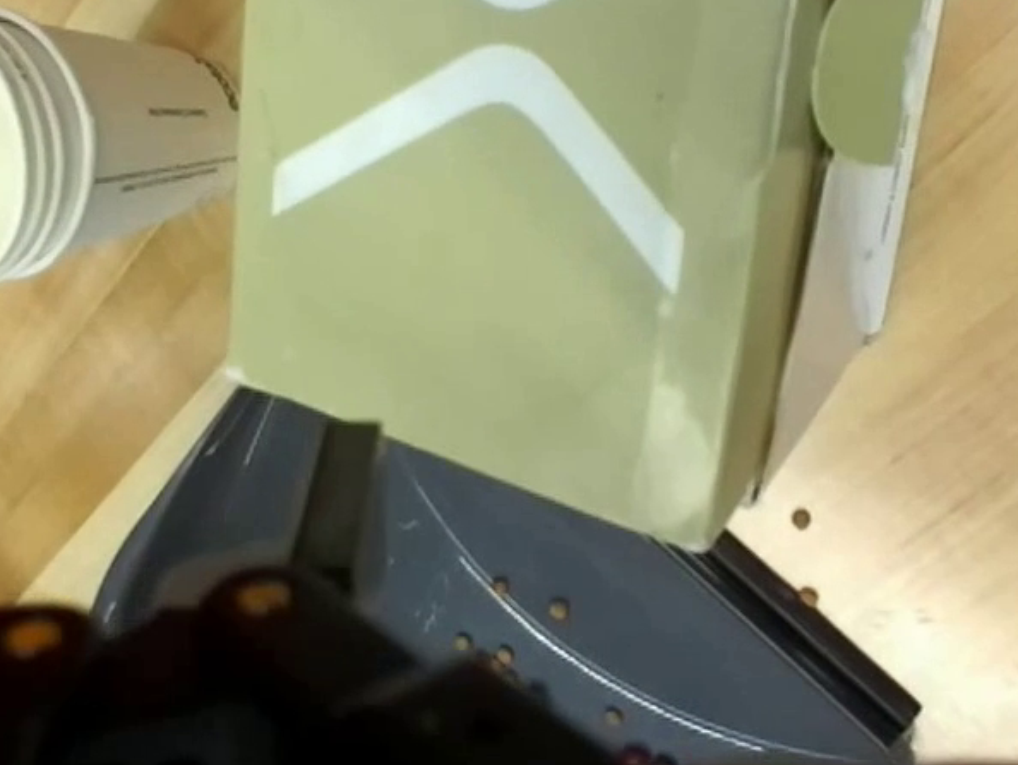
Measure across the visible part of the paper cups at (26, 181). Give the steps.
Real span ≈ 7.2 cm
Edges: (26, 19), (26, 277)
Span in pixels = 277 - 19 = 258 px
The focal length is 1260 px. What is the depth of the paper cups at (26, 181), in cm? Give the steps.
Distance = focal length · real span / span in pixels = 1260 · 7.2 / 258 = 35.2 cm
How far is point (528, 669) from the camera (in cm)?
43.4
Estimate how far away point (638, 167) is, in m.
0.209
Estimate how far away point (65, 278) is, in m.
0.489
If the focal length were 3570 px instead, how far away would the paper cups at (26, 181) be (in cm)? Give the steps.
Distance = focal length · real span / span in pixels = 3570 · 7.2 / 258 = 99.6 cm
